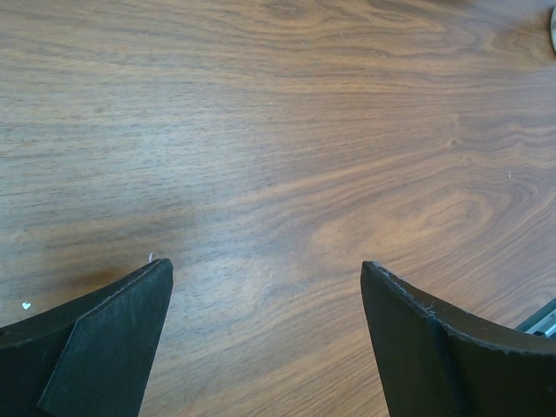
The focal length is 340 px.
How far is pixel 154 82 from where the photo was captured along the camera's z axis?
20.2 cm

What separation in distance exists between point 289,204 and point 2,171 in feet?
0.546

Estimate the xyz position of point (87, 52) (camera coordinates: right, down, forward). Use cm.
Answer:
(-10.1, -8.3, 18.4)

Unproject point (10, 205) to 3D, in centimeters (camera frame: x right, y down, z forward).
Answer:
(-12.9, -0.1, 16.7)

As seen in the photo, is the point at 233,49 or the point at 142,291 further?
the point at 233,49

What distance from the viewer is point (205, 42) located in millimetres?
218

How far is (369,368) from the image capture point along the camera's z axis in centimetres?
30.0

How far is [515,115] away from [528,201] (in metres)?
0.119

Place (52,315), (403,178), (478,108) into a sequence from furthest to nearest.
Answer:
(478,108) → (403,178) → (52,315)

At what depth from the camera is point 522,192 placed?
1.491 feet

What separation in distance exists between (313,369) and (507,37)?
46.5cm

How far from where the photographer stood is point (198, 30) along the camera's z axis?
0.707 ft

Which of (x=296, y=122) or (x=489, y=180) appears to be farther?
(x=489, y=180)

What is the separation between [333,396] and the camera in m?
0.278

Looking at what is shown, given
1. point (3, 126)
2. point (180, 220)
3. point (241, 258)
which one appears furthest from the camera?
point (241, 258)

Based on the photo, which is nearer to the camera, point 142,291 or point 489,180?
point 142,291

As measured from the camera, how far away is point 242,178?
23.3 cm

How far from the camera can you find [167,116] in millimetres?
206

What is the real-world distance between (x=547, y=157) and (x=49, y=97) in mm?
609

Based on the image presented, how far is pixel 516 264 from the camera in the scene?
450 millimetres

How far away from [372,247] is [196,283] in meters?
0.158

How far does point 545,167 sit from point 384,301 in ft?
1.750

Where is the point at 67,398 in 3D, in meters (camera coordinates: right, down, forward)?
(-0.046, 0.041, 0.075)
